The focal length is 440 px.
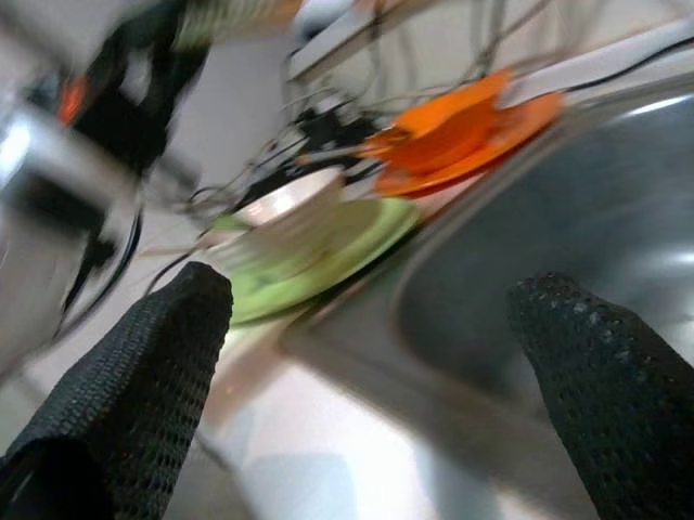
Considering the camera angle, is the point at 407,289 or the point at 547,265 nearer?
the point at 407,289

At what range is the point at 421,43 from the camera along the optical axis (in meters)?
0.670

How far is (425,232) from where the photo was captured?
359 millimetres

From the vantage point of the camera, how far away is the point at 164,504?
66 millimetres

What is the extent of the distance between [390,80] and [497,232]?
490 millimetres

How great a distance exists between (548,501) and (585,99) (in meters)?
0.449

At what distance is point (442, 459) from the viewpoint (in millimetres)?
160

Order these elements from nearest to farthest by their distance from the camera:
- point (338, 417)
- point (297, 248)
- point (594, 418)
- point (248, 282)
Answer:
point (594, 418) < point (338, 417) < point (297, 248) < point (248, 282)

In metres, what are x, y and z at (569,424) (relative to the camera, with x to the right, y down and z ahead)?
(0.039, 0.030, 0.076)

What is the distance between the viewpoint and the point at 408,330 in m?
0.281

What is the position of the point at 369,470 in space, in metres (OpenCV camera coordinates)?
(0.008, 0.088, 0.175)

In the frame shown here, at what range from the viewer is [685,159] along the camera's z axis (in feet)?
1.235

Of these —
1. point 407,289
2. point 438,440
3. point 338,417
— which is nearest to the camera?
point 438,440

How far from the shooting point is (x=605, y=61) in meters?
0.481

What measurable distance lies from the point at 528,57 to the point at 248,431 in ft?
1.805

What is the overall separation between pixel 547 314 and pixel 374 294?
0.752 ft

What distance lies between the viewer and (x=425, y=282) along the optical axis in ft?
1.074

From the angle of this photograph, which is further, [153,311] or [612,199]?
[612,199]

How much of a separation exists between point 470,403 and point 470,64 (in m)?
0.564

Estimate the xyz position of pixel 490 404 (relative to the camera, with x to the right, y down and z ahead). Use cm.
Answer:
(5.7, 6.0, 17.4)

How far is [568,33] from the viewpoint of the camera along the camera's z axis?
1.657 feet

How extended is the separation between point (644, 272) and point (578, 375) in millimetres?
424

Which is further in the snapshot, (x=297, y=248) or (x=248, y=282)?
(x=248, y=282)
